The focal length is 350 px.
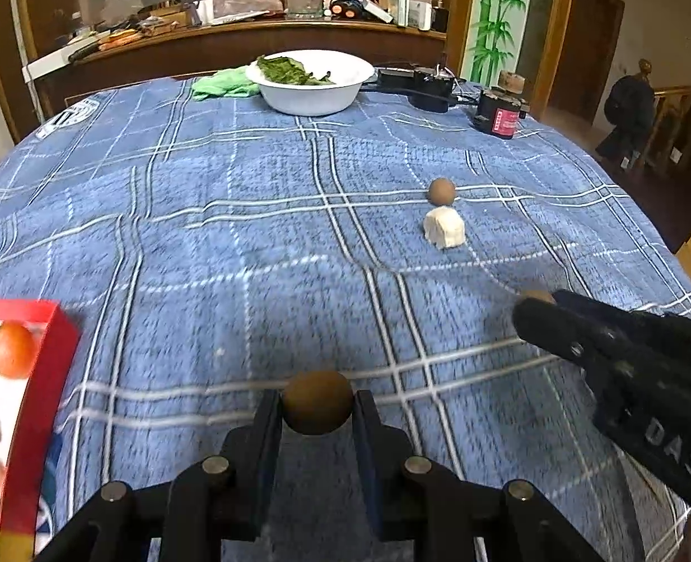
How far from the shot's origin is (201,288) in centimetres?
17.9

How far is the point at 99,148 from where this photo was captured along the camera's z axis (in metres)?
0.310

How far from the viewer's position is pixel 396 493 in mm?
69

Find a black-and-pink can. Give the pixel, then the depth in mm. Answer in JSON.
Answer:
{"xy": [500, 117], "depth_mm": 365}

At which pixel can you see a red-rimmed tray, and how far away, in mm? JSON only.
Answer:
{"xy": [41, 358], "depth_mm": 113}

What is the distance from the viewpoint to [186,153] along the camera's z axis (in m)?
0.289

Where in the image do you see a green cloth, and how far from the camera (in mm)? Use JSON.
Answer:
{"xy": [223, 83], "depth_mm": 410}

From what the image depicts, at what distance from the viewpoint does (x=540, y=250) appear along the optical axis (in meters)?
0.228

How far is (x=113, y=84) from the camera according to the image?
2.104 ft

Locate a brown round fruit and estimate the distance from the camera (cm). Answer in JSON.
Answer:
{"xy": [318, 401], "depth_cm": 10.9}

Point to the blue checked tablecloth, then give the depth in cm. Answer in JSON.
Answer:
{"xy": [220, 246], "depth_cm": 19.0}

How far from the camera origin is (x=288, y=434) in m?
0.131

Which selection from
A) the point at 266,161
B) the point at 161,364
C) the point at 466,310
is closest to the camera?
the point at 161,364

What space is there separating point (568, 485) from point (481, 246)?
16.2 cm

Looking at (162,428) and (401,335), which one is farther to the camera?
(401,335)

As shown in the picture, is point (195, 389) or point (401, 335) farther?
point (401, 335)

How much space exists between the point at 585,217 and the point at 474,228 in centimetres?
15.3

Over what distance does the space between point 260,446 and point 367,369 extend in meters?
0.082

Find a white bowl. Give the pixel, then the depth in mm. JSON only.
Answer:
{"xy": [315, 94], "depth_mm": 324}

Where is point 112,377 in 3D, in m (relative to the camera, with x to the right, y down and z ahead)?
(-0.109, 0.044, 0.131)

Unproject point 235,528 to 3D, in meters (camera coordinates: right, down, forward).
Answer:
(-0.023, 0.053, 0.058)

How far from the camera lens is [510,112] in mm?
359

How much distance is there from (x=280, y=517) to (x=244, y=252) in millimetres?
140
